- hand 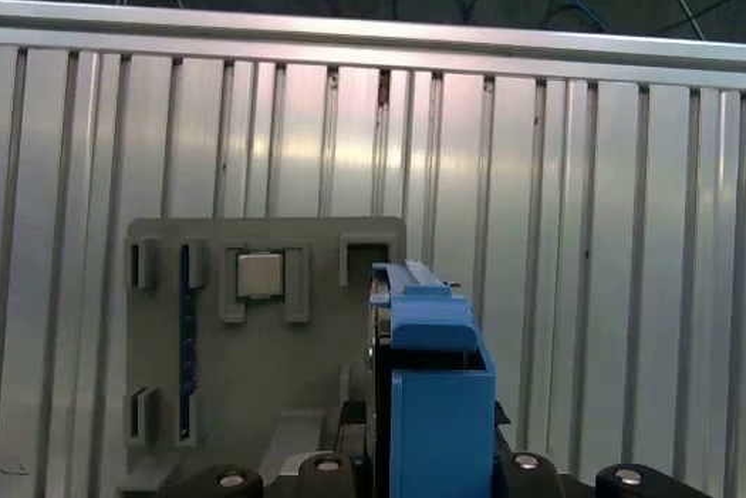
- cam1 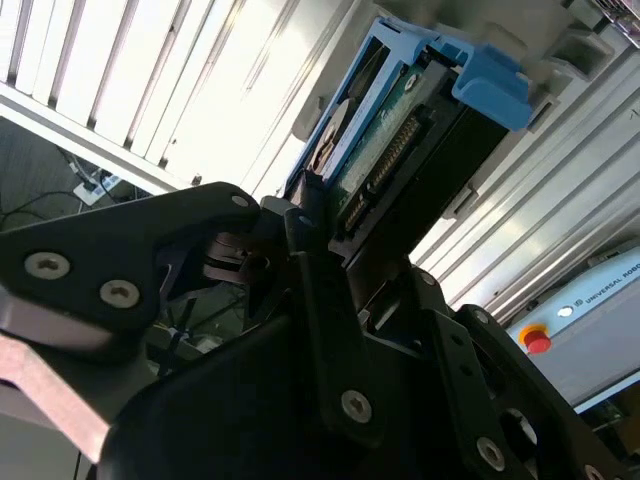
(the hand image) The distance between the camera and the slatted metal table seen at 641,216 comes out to 43.3 centimeters.
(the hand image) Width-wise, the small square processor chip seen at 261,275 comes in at 3.2 centimeters.
